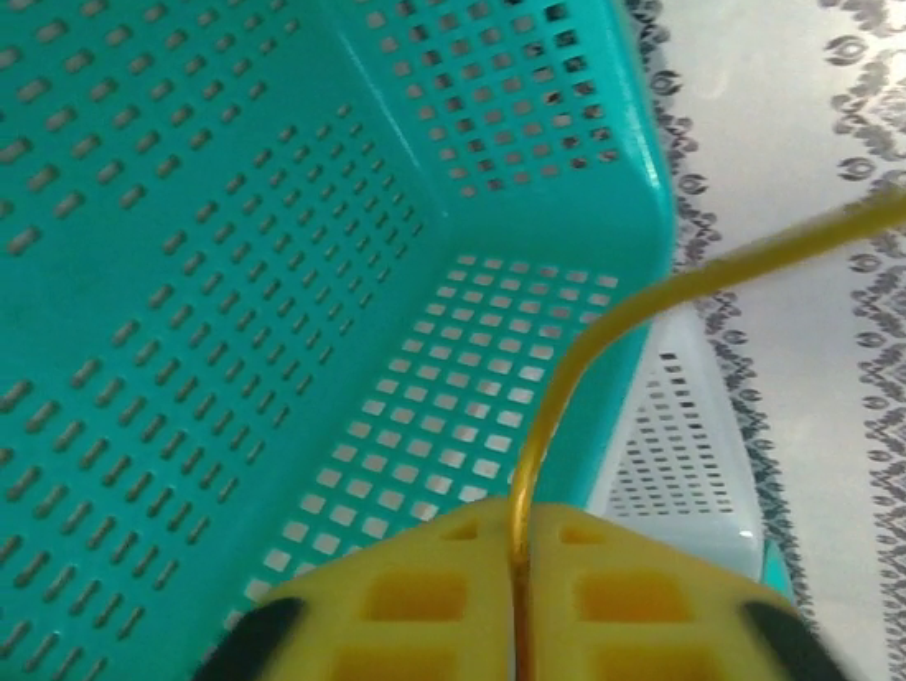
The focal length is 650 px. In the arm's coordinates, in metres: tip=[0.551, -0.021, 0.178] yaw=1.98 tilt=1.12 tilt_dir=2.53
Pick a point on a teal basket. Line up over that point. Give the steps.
Teal basket: at (331, 167)
Spot straight below the gripper: (26, 432)
Offset right in the image ≈ 0.099 m
Offset up in the image ≈ 0.090 m
Image right, in the arm's axes = (cos(yaw), sin(yaw)) = (cos(1.98), sin(1.98)) = (-0.398, 0.917)
Image up, in the arm's axes = (-sin(yaw), cos(yaw)) = (-0.917, -0.398)
Move = offset right × image right + offset up × image up = 0.099 × (-0.398, 0.917) + 0.090 × (-0.917, -0.398) = (-0.122, 0.055) m
New position = tip + move = (0.551, -0.021) + (-0.122, 0.055) = (0.429, 0.034) m
Distance to move = √((-0.122)² + 0.055²) = 0.134 m
Lined up before the move (within 0.02 m)? 0.134 ≥ 0.02, so no
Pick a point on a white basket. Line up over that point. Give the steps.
White basket: at (676, 480)
Spot straight below the gripper: (26, 432)
Offset right in the image ≈ 0.327 m
Offset up in the image ≈ -0.071 m
Image right, in the arm's axes = (cos(yaw), sin(yaw)) = (cos(1.98), sin(1.98)) = (-0.398, 0.917)
Image up, in the arm's axes = (-sin(yaw), cos(yaw)) = (-0.917, -0.398)
Move = offset right × image right + offset up × image up = 0.327 × (-0.398, 0.917) + (-0.071) × (-0.917, -0.398) = (-0.065, 0.328) m
New position = tip + move = (0.551, -0.021) + (-0.065, 0.328) = (0.486, 0.307) m
Distance to move = √((-0.065)² + 0.328²) = 0.334 m
Lined up before the move (within 0.02 m)? 0.334 ≥ 0.02, so no
